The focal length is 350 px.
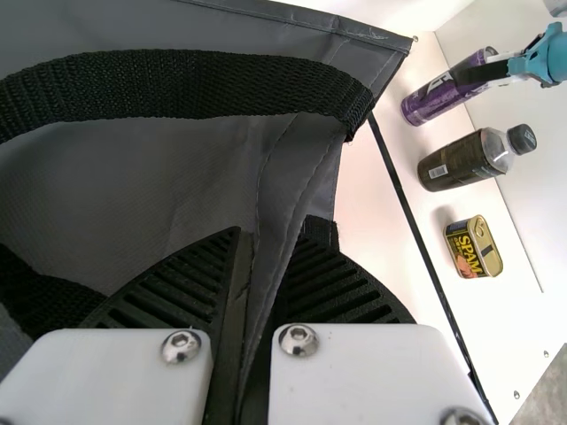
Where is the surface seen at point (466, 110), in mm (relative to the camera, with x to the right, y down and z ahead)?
(390, -206, 730)

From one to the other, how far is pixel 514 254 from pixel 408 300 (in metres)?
0.340

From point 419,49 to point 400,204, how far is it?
0.359m

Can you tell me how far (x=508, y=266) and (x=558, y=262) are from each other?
4.63 inches

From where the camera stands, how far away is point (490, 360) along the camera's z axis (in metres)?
0.568

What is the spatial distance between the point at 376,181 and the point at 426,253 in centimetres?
14.4

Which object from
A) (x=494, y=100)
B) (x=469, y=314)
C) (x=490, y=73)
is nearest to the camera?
(x=490, y=73)

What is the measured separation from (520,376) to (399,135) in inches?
18.66

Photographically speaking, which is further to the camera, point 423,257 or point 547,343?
point 547,343

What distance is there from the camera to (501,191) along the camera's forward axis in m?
0.728

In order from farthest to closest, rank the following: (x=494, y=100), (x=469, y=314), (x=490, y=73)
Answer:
(x=494, y=100) > (x=469, y=314) > (x=490, y=73)

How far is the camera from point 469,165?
0.513 m

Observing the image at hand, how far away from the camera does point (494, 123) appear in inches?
27.74

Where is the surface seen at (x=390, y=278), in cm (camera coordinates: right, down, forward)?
(15.3, 10.3, 49.5)

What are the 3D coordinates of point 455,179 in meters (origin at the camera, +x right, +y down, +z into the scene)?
(0.271, -0.044, 0.541)

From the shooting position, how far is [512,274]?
0.668 m

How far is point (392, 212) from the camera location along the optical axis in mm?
532

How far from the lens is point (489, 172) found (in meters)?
0.504

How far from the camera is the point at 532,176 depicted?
68.0 cm

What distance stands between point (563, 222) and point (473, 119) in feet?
0.877

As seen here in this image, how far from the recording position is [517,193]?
708 millimetres

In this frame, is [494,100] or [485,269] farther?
[494,100]

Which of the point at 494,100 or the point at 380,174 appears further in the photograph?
the point at 494,100
